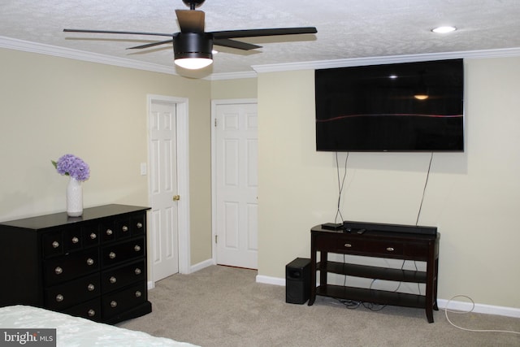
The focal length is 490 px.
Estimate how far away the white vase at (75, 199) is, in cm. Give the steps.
Edges: (74, 178), (74, 217)
Physical size ~ 31.9 cm
Size in the image = 217 - 178 = 39 px
Distance from the camera = focal length * physical size / size in the image = 490 * 31.9 / 39 = 400.8 cm
